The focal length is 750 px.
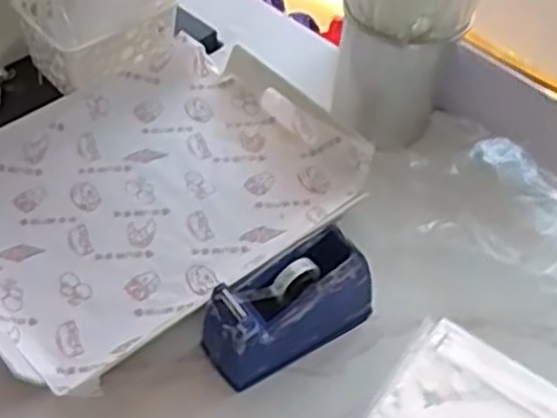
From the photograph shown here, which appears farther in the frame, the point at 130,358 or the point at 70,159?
the point at 70,159

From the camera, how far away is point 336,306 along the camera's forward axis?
59.5 centimetres

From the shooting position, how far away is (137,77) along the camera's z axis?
2.537 feet

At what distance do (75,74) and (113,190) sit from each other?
12.5 cm

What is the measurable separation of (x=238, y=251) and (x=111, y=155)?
0.171 meters

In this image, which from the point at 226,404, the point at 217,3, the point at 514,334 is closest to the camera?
the point at 226,404

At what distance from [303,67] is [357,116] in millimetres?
208

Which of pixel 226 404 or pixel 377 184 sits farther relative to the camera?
pixel 377 184

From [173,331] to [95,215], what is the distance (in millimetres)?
152

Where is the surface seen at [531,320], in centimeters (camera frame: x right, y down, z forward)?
(21.2, 9.5, 65.8)

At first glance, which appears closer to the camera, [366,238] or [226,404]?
[226,404]

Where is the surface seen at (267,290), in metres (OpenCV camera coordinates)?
(-0.008, 0.062, 0.571)

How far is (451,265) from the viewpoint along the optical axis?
679mm

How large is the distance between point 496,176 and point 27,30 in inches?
19.01

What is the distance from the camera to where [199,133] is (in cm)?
77.2

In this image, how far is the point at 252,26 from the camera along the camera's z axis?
0.943 m

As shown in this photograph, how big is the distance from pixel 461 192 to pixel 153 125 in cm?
30.7

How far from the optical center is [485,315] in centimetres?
65.6

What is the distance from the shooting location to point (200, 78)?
32.08 inches

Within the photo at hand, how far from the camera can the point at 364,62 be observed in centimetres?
71.9

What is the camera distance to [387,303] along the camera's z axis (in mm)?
654

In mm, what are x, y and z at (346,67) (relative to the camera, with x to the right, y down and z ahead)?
(63, -134, 738)

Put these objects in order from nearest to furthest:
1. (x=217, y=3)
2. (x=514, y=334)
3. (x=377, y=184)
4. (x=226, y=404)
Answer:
(x=226, y=404), (x=514, y=334), (x=377, y=184), (x=217, y=3)
